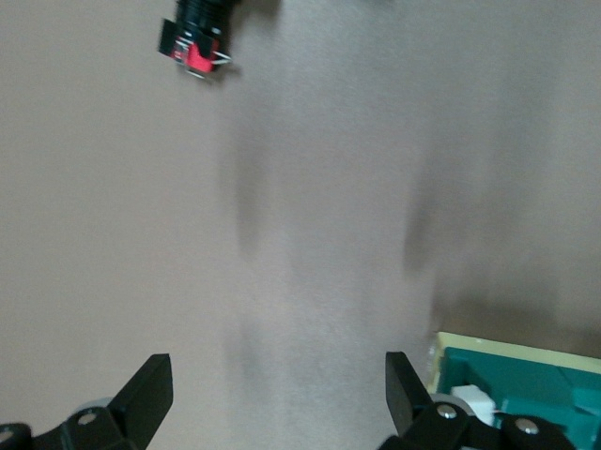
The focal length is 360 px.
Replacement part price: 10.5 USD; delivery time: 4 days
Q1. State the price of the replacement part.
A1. 10.5 USD

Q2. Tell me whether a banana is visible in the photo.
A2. No, there is no banana in the photo.

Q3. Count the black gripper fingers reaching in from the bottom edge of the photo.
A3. Two gripper fingers

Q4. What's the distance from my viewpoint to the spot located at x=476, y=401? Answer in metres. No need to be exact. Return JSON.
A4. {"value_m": 0.15}

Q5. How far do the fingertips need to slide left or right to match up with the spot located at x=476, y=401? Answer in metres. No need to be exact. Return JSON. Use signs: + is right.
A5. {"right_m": 0.08}

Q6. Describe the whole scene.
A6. A robot gripper with black fingers is seen over a plain, light greyish-beige surface with soft shadows. A black and red object pokes in at the top, and a teal object with a pale yellow edge sits in the lower right corner.

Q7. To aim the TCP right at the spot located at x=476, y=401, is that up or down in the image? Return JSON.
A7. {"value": "down"}

